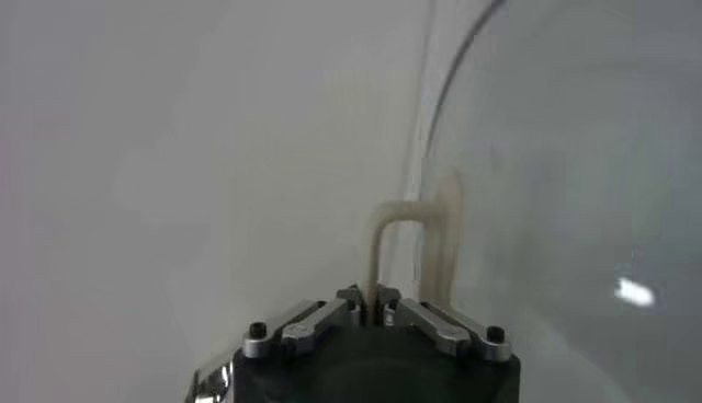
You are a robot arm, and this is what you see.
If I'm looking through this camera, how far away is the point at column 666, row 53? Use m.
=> about 0.140 m
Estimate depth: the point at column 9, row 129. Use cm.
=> about 50.6 cm
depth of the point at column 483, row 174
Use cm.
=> about 28.5 cm
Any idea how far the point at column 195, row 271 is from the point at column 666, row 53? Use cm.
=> about 59.4 cm
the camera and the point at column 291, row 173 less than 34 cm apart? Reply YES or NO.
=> NO
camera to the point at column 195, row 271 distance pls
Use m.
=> about 0.572 m
